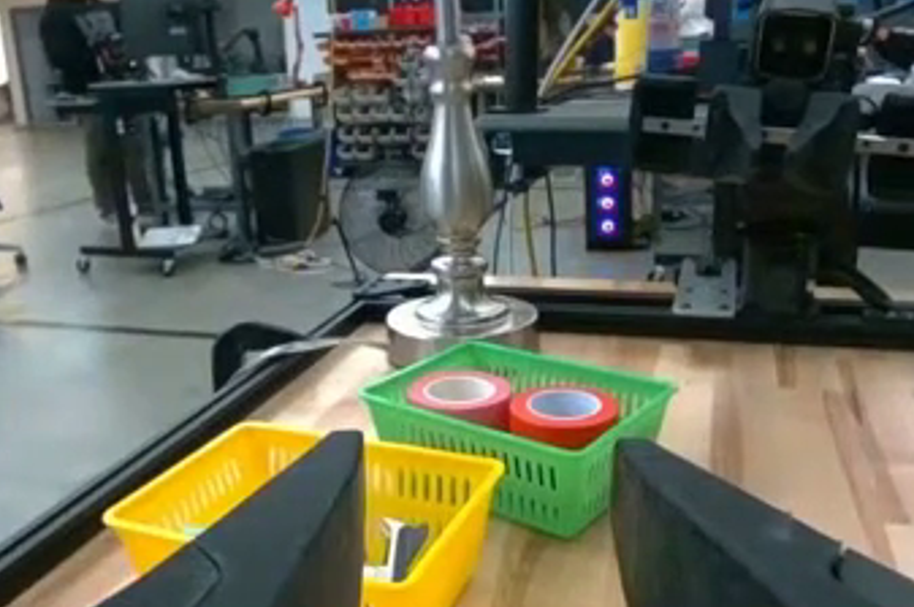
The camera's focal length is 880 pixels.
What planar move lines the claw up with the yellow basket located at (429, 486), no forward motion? That's 0.1 centimeters left and 17.4 centimeters down.
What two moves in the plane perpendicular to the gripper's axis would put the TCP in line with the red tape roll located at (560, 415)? Shift 7.4 centimeters right and 16.4 centimeters down.
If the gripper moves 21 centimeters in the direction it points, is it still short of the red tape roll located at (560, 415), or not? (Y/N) Y
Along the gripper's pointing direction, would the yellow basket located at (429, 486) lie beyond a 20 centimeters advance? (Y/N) Y
